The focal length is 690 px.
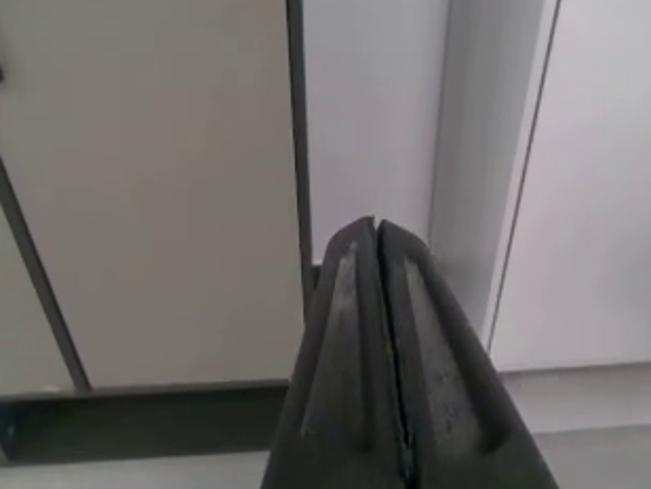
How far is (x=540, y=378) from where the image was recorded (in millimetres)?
790

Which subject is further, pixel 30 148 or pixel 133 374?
pixel 133 374

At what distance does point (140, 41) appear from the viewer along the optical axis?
17.92 inches

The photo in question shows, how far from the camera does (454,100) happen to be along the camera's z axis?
0.718 meters

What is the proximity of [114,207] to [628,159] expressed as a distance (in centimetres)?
40.4

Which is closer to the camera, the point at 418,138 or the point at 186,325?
the point at 186,325

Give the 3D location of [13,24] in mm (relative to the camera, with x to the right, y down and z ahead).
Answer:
(-199, -140, 444)

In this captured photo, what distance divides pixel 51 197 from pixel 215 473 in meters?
0.372

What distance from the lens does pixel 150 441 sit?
0.748 meters

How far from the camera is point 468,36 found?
0.653 metres

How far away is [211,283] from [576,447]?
46.8 centimetres

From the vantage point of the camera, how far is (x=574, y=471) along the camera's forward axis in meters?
0.757

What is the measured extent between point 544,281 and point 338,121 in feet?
0.993

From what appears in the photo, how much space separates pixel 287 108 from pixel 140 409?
0.434 m

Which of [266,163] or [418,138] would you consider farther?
[418,138]

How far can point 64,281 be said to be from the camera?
1.902 feet

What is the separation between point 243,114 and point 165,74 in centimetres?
5.9

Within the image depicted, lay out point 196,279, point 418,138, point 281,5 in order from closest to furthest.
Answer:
point 281,5 < point 196,279 < point 418,138

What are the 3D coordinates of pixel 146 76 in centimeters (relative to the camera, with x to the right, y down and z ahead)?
(-12.1, -11.3, 47.1)

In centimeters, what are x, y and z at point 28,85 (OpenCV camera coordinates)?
(-20.1, -10.7, 47.0)

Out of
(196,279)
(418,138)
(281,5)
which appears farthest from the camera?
(418,138)

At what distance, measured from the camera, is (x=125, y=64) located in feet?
1.522

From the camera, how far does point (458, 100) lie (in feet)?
2.296
